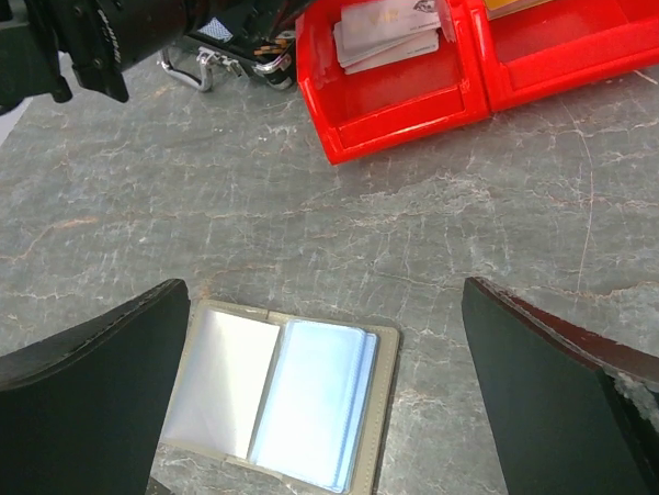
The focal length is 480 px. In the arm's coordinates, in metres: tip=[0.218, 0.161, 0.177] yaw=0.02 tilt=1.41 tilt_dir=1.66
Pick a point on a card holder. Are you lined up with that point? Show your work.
Card holder: at (355, 404)
Where the gripper would land, going straight down: (440, 388)
Gap right in the image: about -0.051 m
Gap up in the image: about -0.007 m
Image right, in the arm's axes = (cos(yaw), sin(yaw)) = (cos(0.02), sin(0.02)) = (1.000, 0.020)
Image up, in the arm's axes = (-sin(yaw), cos(yaw)) = (-0.020, 1.000)
Move = gap right * image right + gap up * image up = -0.051 * (1.000, 0.020) + (-0.007) * (-0.020, 1.000) = (-0.051, -0.008) m
New position = tip + move = (0.218, 0.161) + (-0.051, -0.008) = (0.167, 0.153) m
Distance to move = sqrt((-0.051)^2 + (-0.008)^2) = 0.052 m
Lined up (within 0.02 m)? 0.052 >= 0.02, so no
